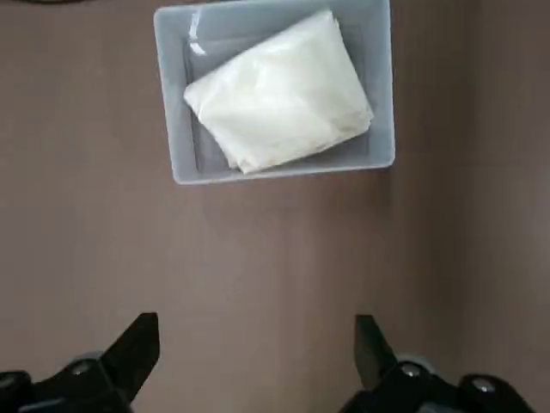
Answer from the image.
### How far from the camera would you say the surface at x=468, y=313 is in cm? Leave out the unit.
62.2

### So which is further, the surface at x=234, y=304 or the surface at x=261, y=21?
surface at x=234, y=304

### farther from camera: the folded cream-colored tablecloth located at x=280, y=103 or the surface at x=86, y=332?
surface at x=86, y=332

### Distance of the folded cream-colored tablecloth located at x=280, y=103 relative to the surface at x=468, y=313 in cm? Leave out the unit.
51.6

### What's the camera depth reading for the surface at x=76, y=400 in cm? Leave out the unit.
8.0

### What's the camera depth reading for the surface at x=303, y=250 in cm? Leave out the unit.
60.6

